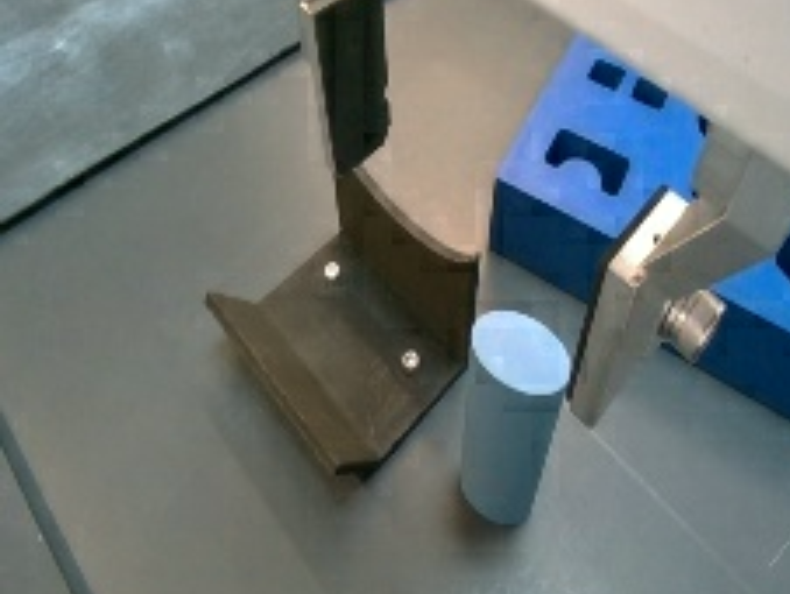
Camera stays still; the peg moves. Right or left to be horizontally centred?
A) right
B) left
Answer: B
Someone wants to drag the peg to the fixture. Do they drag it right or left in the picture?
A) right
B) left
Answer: B
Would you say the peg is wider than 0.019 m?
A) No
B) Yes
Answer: B
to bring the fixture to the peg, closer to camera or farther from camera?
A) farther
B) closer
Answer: B
